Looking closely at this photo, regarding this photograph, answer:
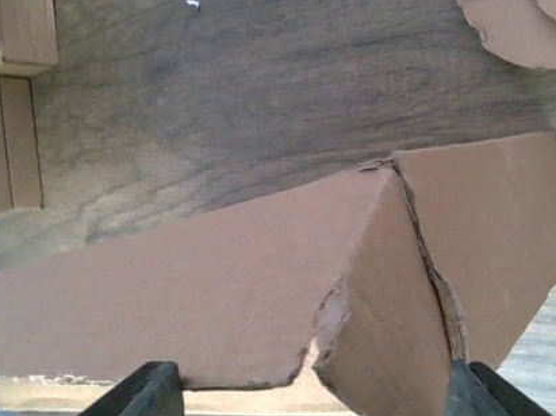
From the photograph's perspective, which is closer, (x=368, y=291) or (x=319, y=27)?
(x=368, y=291)

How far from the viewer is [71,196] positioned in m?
0.535

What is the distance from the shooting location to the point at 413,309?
0.112m

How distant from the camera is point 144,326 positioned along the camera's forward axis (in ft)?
0.416

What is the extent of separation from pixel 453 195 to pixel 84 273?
12.9cm

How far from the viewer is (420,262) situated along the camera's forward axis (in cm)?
11.7

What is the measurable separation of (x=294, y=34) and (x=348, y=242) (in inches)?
10.79

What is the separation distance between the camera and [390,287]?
0.106m

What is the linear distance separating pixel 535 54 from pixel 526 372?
0.547 ft

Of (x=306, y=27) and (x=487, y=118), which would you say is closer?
(x=487, y=118)

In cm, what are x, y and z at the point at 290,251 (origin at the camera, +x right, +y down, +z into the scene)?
(0.3, 1.0, 11.6)

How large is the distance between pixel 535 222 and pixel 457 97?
4.51 inches

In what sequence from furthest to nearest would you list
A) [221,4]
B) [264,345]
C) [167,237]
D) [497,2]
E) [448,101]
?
[221,4] → [448,101] → [497,2] → [167,237] → [264,345]

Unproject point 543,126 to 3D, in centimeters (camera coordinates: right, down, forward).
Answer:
(13.5, -4.2, 26.1)

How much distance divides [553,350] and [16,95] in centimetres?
53.1

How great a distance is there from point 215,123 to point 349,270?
1.050 feet

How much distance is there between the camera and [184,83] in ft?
1.375

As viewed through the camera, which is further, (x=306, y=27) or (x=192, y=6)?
(x=192, y=6)

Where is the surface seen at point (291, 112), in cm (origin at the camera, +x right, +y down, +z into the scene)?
(0.9, -6.5, 35.8)

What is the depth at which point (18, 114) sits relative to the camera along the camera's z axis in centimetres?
54.8

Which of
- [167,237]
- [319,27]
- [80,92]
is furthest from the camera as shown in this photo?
[80,92]

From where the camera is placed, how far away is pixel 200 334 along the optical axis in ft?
0.358

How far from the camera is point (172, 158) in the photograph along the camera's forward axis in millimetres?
436
